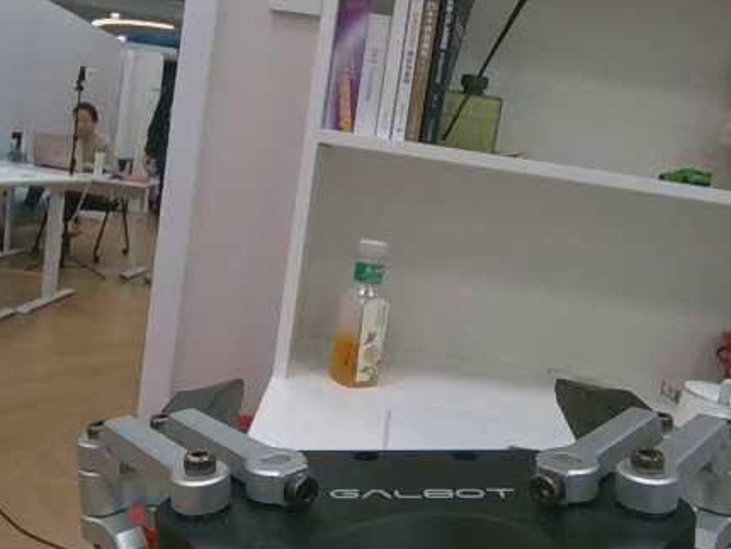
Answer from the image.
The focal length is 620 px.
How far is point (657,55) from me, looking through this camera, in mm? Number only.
957
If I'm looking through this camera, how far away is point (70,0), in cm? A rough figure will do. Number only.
469
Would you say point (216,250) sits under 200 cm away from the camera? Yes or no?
yes
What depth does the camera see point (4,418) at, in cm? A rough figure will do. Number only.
203
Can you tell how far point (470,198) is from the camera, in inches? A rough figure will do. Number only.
39
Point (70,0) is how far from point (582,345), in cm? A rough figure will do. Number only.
512
